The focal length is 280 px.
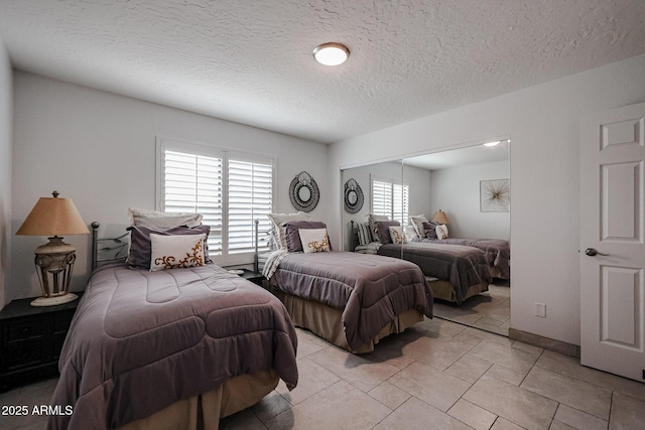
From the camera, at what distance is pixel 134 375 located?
1271 millimetres

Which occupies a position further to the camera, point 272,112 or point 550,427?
point 272,112

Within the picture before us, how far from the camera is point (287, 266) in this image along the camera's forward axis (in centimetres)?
318

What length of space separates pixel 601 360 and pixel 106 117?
197 inches

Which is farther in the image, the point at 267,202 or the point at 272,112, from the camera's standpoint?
the point at 267,202

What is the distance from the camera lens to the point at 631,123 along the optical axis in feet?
6.89

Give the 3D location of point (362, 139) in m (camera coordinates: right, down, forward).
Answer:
(0.63, -1.20, 4.37)

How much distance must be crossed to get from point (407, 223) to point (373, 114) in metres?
1.54

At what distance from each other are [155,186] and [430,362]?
334 cm

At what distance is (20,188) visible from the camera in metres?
2.45

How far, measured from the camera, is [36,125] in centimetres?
253

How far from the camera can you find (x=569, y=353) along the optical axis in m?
2.44

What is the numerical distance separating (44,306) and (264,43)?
2.63 metres

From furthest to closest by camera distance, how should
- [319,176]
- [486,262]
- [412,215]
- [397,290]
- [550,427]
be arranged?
[319,176] → [412,215] → [486,262] → [397,290] → [550,427]

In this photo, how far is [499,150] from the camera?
296 cm

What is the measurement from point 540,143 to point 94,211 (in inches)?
175

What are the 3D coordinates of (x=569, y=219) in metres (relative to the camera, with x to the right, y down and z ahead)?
(2.24, 0.04, 2.49)

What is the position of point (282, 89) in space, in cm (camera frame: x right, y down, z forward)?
(-41, -128, 281)

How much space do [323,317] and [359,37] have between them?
247cm

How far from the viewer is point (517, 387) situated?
1.99 metres

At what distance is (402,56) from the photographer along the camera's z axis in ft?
7.30

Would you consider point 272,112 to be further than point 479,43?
Yes

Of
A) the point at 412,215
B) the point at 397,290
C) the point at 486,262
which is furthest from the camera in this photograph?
the point at 412,215
